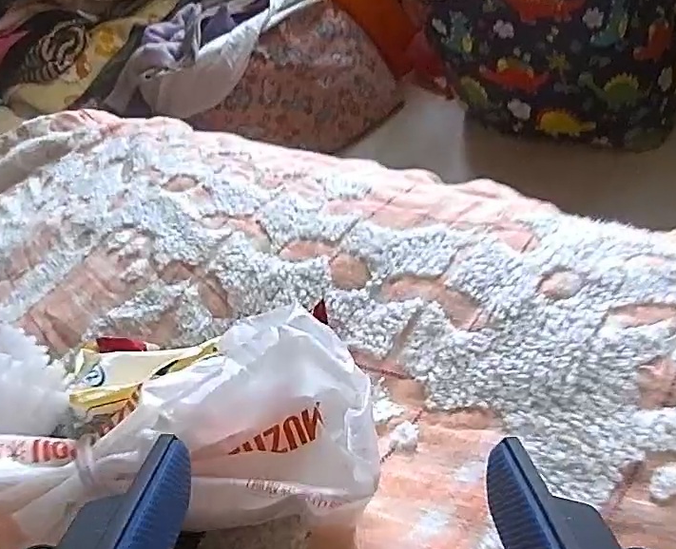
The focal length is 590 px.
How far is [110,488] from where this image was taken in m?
0.151

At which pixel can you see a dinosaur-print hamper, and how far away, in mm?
[572,51], 877 mm

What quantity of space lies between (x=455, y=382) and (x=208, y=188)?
19.7 centimetres

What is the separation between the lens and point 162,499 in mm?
103

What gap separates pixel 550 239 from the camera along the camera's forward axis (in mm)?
225

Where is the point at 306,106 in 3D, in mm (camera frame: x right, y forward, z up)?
(-70, 1260, 373)

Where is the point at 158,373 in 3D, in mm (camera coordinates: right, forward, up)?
(-57, 178, -31)

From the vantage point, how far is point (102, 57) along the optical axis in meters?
1.409

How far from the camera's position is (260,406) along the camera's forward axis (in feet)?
0.511

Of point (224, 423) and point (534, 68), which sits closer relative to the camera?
point (224, 423)

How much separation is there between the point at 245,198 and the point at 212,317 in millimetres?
81

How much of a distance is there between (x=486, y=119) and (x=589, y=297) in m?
1.044

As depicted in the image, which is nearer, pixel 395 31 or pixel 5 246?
pixel 5 246

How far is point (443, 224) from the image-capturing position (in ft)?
0.821

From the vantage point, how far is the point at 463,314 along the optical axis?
209 mm

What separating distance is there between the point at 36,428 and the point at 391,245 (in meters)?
0.157

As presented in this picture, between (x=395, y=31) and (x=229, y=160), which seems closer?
(x=229, y=160)

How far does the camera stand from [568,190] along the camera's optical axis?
3.235ft
